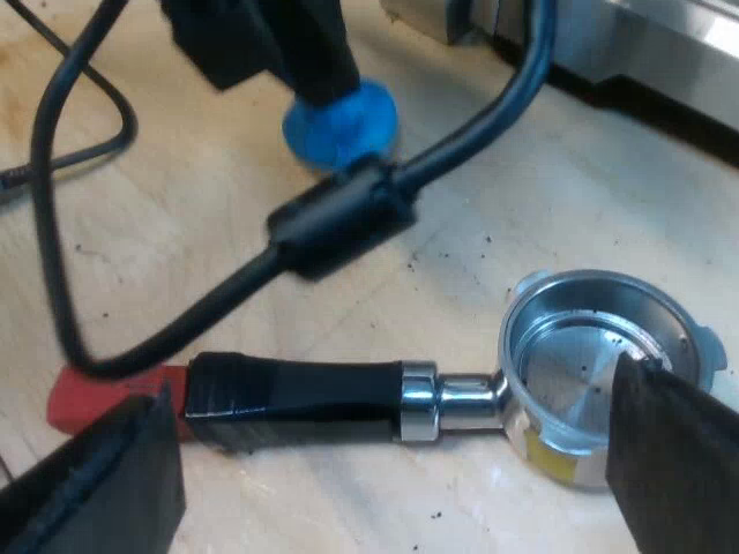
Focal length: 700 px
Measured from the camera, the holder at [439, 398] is 22 cm away.
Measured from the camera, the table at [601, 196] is 29 cm away.
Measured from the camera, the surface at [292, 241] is 16 cm away.
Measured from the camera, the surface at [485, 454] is 23 cm away.
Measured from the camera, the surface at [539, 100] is 33 cm away.
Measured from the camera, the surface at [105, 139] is 35 cm away.
